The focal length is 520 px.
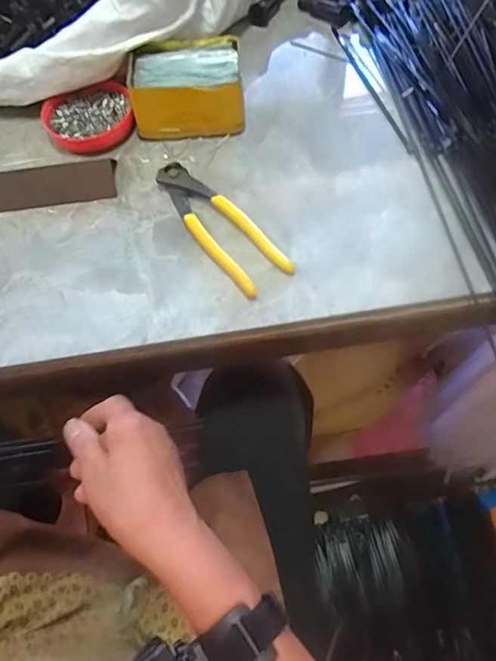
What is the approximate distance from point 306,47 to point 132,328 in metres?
0.405

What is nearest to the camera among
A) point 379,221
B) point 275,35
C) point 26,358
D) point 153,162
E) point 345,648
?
point 26,358

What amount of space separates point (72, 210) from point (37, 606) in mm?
393

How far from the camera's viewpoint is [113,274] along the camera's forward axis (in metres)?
0.450

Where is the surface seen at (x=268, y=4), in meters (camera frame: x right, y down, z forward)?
(0.025, -0.388, 0.613)

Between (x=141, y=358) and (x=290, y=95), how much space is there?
1.088ft

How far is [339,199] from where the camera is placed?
478 mm

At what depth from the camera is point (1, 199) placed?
0.489m

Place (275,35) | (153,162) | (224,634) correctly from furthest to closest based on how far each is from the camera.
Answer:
1. (275,35)
2. (153,162)
3. (224,634)

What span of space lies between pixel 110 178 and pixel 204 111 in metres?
0.113

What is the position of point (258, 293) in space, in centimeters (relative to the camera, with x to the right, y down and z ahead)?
(0.9, -3.1, 42.8)

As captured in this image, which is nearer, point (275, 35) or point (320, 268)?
point (320, 268)

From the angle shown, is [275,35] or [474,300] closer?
[474,300]

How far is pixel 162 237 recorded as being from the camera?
1.537 feet

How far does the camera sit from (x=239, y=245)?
463 millimetres

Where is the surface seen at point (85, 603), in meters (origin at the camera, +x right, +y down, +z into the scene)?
(-0.177, 0.298, 0.564)

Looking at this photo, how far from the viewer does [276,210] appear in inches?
18.91

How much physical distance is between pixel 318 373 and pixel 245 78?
62.9cm

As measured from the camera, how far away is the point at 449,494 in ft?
3.381

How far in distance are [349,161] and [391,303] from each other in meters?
0.164

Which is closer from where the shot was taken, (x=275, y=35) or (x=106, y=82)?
(x=106, y=82)

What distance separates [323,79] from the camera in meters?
0.568

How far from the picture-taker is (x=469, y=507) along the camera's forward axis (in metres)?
1.004
